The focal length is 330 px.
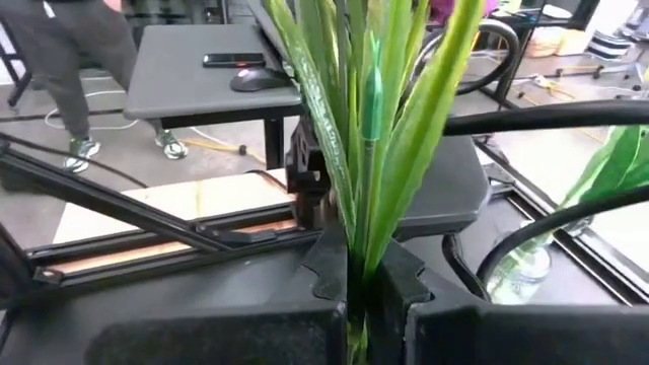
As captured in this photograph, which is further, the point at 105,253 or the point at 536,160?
the point at 536,160

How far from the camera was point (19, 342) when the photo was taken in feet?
1.129

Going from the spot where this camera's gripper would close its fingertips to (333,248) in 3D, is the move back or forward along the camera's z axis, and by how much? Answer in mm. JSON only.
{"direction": "back", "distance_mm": 25}

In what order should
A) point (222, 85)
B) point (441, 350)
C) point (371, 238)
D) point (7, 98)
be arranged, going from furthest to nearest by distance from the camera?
point (7, 98) > point (222, 85) > point (371, 238) > point (441, 350)

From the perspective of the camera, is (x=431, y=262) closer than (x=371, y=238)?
No

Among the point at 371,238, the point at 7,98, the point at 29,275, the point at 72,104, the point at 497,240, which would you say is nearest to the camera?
the point at 371,238

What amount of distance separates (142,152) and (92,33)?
694 millimetres

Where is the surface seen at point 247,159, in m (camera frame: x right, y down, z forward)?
(-0.498, -0.137, 1.984)

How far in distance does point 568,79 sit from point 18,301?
4.580m

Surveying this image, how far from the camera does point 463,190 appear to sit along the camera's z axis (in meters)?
0.139

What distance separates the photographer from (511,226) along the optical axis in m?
0.534

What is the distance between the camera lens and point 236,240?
43.8 centimetres

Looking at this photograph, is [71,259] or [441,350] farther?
[71,259]

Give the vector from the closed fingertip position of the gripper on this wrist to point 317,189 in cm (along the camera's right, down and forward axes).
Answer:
(-2.6, -1.0, 30.9)

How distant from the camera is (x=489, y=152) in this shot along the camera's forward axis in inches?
26.95

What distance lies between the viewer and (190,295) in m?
0.400

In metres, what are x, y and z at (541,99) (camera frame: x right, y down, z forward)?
(2.023, -0.793, 3.125)

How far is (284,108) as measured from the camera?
2.352 feet

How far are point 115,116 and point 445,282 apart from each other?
2.743 metres

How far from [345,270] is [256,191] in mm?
502

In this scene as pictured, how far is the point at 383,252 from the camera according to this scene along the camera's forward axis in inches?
3.21

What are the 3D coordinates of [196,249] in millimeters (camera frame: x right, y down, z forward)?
(-178, 89, 433)

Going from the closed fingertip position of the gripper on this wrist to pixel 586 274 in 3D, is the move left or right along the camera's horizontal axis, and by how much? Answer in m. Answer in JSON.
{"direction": "right", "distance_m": 0.361}

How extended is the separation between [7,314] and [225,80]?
21.56 inches

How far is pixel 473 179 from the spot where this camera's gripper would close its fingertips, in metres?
0.063

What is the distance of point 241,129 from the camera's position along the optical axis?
2.242 m

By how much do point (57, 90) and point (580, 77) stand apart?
15.505 ft
